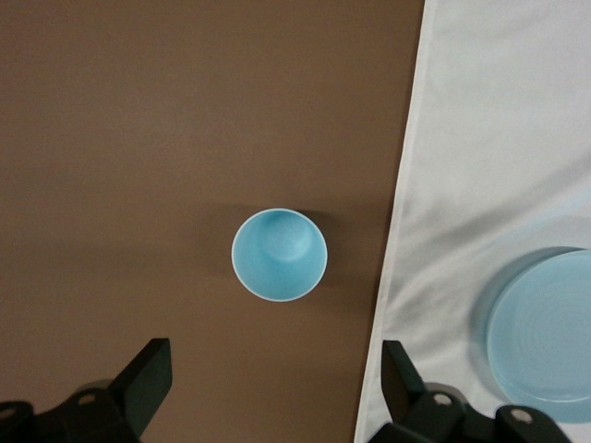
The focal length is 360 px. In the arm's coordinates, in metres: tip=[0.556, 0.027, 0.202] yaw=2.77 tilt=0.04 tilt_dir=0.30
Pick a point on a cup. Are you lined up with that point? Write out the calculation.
Cup: pixel (280, 253)
Where the gripper would land: (294, 265)
Offset right in the image ≈ -0.016 m
Offset up in the image ≈ 0.010 m
Image right, in the arm's axes = (cos(yaw), sin(yaw)) = (cos(2.77), sin(2.77)) = (-0.932, 0.363)
Image up, in the arm's axes = (-sin(yaw), cos(yaw)) = (-0.363, -0.932)
Move = offset right × image right + offset up × image up = -0.016 × (-0.932, 0.363) + 0.010 × (-0.363, -0.932) = (0.011, -0.015) m
New position = tip + move = (0.556, 0.027) + (0.011, -0.015) = (0.567, 0.012) m
Length of the move = √(0.011² + (-0.015)²) = 0.019 m
Lined up (within 0.02 m)? 0.019 < 0.02, so yes
